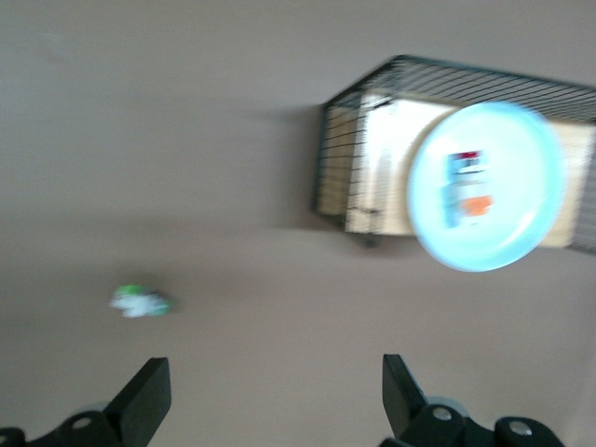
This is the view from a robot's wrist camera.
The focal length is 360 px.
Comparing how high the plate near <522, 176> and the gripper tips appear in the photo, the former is higher.
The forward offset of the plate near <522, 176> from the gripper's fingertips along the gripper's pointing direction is 25.0 cm.
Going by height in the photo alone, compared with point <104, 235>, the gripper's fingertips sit lower.
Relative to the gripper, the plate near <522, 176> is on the right.
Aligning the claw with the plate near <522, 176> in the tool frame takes 26.0 cm to the right and 9.8 cm up.
